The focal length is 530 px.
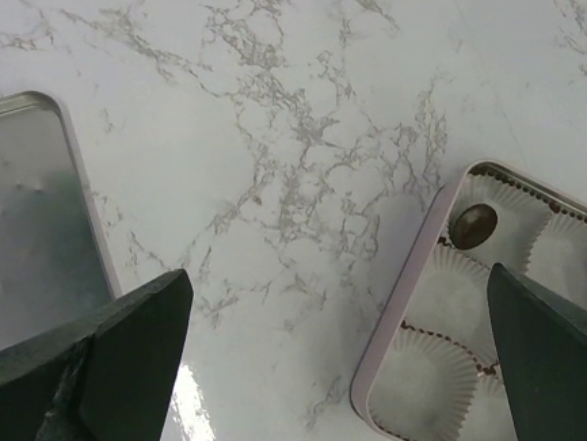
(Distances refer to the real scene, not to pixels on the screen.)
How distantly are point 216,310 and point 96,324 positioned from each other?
0.256m

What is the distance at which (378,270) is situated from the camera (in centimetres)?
36.7

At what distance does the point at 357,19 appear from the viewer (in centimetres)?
40.9

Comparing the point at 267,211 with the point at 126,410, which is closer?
the point at 126,410

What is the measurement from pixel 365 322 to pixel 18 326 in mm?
223

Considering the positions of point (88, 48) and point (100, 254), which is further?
point (88, 48)

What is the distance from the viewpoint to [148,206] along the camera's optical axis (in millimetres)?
371

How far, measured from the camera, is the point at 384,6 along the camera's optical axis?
1.355ft

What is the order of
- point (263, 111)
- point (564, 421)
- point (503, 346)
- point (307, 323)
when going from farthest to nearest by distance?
point (263, 111)
point (307, 323)
point (503, 346)
point (564, 421)

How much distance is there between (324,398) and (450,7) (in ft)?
1.029

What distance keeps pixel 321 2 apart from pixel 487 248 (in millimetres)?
227

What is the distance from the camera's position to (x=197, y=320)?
0.356 m

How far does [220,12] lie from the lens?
0.406m

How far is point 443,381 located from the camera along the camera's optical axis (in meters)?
0.338

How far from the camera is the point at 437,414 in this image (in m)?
0.336

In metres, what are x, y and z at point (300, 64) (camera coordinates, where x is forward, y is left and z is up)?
(0.399, -0.006, 0.117)

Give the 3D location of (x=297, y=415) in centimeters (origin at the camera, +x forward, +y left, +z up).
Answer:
(34.5, -0.3, -12.6)

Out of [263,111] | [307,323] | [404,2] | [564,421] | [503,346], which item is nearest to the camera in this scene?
[564,421]

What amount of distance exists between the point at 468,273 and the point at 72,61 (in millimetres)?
313

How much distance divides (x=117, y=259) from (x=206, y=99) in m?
0.128

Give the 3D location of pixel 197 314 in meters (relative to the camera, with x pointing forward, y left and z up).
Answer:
(0.357, 0.062, -0.061)

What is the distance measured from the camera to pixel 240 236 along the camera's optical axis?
369 mm

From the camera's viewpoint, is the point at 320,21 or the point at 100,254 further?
the point at 320,21
